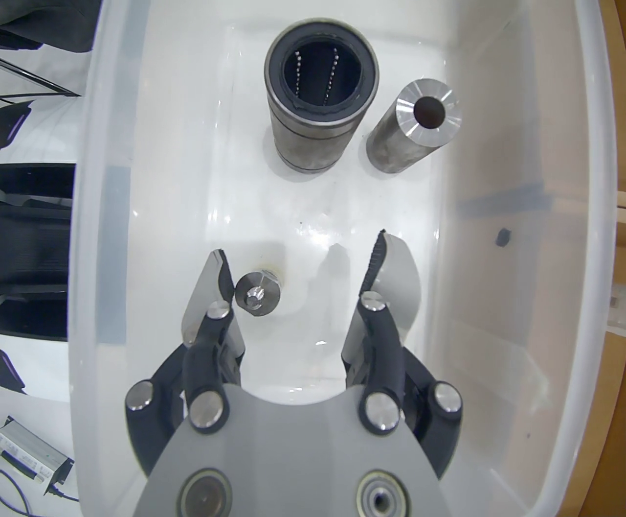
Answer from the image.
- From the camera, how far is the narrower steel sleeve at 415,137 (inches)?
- 4.8 in
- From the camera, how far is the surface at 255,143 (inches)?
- 6.6 in
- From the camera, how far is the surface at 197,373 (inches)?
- 2.6 in
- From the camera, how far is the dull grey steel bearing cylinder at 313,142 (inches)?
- 4.6 in
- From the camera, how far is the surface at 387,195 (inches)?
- 6.9 in
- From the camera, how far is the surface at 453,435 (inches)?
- 2.3 in
